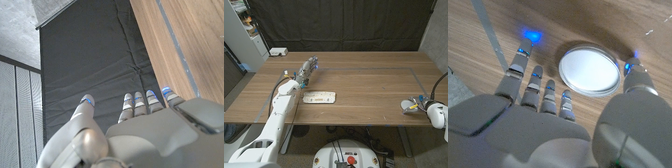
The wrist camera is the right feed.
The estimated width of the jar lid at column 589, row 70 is eight centimetres.
